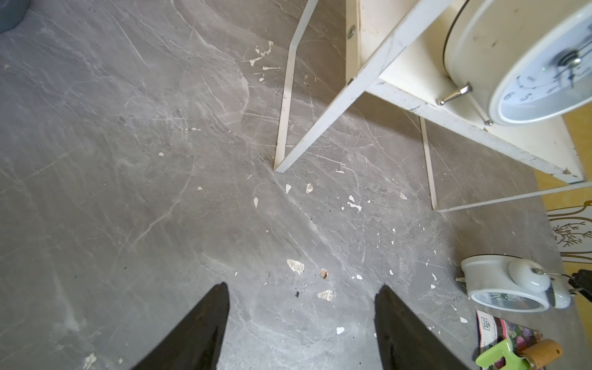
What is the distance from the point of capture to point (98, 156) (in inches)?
7.49

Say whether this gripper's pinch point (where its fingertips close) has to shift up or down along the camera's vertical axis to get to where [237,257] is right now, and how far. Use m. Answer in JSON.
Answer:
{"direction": "down", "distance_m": 0.025}

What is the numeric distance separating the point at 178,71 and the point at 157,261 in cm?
19.7

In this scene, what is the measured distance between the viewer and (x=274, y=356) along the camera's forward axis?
200 millimetres

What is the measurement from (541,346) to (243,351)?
48.4 cm

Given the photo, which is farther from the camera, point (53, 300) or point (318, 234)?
point (318, 234)

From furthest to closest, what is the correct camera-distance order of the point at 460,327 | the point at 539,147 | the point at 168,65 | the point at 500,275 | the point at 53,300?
the point at 460,327 → the point at 500,275 → the point at 168,65 → the point at 539,147 → the point at 53,300

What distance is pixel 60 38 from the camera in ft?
0.674

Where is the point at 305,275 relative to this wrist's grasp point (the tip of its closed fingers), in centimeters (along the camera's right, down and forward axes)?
(0.9, 5.2, 14.0)

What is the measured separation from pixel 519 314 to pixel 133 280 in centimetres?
58.2

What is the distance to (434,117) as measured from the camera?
0.478ft

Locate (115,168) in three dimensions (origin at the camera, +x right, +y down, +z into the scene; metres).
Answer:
(-0.170, -0.009, 0.193)

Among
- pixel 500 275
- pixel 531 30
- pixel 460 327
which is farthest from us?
pixel 460 327

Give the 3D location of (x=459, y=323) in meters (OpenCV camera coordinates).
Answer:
(0.238, 0.199, 0.304)

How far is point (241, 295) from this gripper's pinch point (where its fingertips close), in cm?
13.5

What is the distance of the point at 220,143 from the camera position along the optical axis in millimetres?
240

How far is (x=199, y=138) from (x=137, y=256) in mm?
122

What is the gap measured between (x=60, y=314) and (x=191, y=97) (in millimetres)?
210

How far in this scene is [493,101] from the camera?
4.54 inches

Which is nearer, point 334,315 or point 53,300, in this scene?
point 53,300

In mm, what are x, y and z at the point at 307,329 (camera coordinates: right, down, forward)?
(10, 149, 219)

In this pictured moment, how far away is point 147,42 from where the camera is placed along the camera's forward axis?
0.239 m

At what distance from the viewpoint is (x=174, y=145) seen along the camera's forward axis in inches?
8.62

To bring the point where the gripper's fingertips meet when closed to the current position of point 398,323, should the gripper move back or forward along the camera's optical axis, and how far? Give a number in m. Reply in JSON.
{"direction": "back", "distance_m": 0.022}

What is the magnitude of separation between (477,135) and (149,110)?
0.999 feet

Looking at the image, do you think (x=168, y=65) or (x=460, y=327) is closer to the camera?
(x=168, y=65)

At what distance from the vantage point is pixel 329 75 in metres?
0.346
